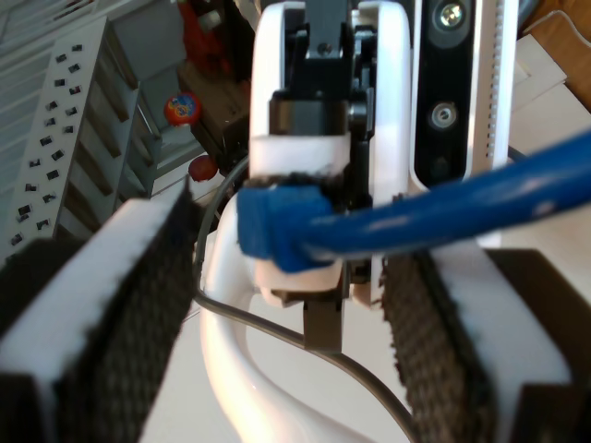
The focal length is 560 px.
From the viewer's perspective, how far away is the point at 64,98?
2.264m

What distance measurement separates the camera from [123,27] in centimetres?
244.6

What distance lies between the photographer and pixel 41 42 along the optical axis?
2322mm

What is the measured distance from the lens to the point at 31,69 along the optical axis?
2304 millimetres

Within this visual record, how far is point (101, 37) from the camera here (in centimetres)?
232.4
